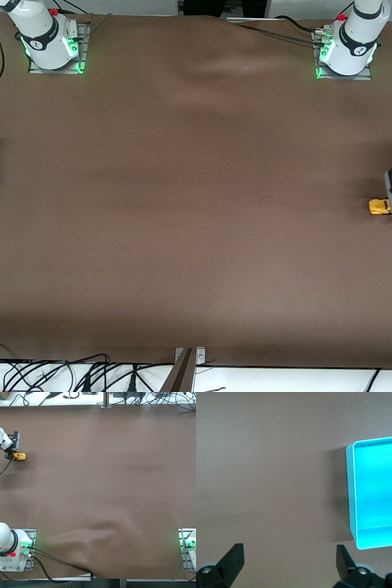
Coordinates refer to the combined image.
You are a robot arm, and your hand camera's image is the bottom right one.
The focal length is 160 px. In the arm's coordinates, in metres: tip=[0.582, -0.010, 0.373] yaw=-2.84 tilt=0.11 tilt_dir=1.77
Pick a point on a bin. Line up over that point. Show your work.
Bin: at (353, 494)
Spot straight below the gripper: (298, 483)
Gap right in the image: about 0.160 m
Gap up in the image: about -0.020 m
Image right, in the arm's axes = (cos(yaw), sin(yaw)) = (cos(-2.84), sin(-2.84)) = (-0.955, -0.297)
Image up, in the arm's axes = (-sin(yaw), cos(yaw)) = (0.297, -0.955)
Move = gap right * image right + gap up * image up = 0.160 * (-0.955, -0.297) + (-0.020) * (0.297, -0.955) = (-0.159, -0.028) m
New position = tip + move = (0.582, -0.010) + (-0.159, -0.028) = (0.423, -0.038) m
Distance to move = sqrt((-0.159)^2 + (-0.028)^2) = 0.161 m
Already lined up (within 0.02 m)? 0.161 >= 0.02, so no
